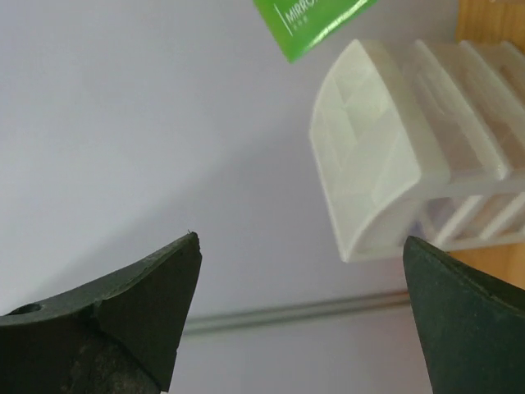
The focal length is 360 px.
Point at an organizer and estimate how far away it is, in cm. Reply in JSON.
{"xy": [458, 152], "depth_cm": 35.2}
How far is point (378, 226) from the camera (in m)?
0.37
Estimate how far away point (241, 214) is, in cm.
64.1
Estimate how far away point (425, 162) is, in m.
0.33
